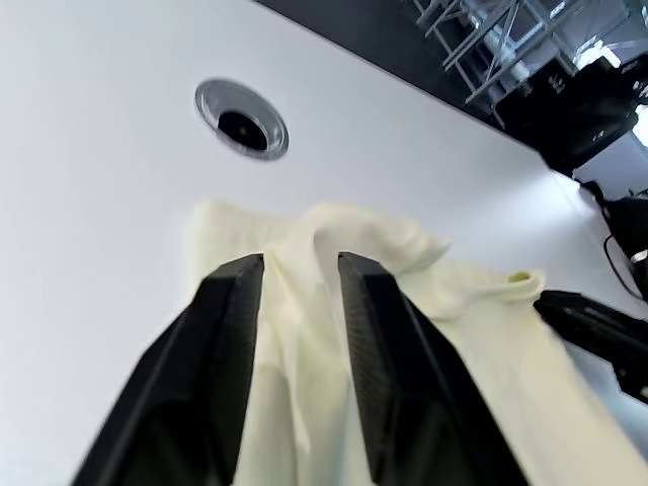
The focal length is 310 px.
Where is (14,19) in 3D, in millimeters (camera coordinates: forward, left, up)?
(164, 175, 135)

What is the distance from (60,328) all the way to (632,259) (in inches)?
37.18

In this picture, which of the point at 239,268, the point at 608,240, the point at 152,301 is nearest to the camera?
the point at 239,268

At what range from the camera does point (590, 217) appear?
2.322 feet

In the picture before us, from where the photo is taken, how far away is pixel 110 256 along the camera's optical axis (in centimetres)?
13.8

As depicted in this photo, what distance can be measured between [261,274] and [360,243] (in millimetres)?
117

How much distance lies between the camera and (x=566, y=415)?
0.841 feet

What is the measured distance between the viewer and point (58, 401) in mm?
107

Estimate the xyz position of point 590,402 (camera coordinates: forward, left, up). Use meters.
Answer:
(0.279, -0.245, -0.133)

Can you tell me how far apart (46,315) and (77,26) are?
0.185m

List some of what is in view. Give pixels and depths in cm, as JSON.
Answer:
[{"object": "fabric", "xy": [486, 335], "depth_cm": 25.5}]

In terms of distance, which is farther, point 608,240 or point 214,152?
point 608,240

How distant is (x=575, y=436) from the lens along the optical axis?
0.249 metres

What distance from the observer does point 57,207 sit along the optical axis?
13.6 cm

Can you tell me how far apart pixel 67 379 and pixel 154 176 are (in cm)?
10.4

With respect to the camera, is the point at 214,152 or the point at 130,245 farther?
the point at 214,152

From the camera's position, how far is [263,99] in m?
0.252

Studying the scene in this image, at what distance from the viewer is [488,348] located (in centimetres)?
24.9
